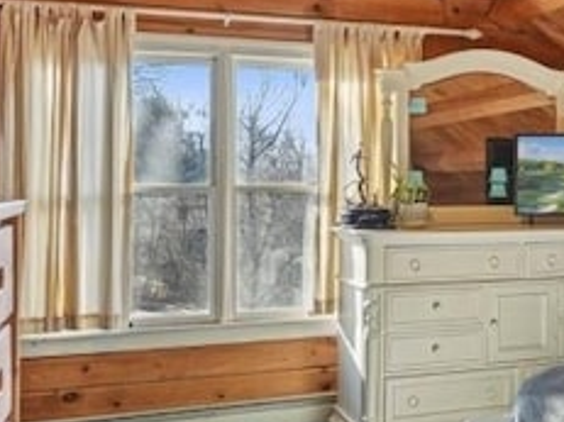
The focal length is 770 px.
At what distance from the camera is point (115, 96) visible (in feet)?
12.1

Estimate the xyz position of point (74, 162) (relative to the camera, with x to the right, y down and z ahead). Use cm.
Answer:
(-94, -22, 365)

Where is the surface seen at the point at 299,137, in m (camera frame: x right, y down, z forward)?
(0.10, -0.38, 4.00)

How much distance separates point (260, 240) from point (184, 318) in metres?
0.54

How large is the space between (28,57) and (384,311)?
6.44 feet

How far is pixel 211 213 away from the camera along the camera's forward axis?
12.9 feet

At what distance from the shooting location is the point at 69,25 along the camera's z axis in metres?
3.63

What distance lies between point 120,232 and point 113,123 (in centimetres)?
51

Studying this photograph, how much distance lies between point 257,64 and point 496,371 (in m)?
1.93

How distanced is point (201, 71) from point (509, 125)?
64.5 inches

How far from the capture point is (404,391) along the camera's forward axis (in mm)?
3460

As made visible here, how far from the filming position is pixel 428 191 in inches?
153

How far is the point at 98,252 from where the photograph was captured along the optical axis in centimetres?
371

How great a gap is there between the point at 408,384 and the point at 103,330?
1451 millimetres

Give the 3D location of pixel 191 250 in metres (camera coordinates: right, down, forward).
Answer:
(-0.44, 0.20, 3.95)

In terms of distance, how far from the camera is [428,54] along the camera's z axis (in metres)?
4.13

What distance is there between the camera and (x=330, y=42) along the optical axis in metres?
3.88

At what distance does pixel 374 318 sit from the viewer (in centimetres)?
342
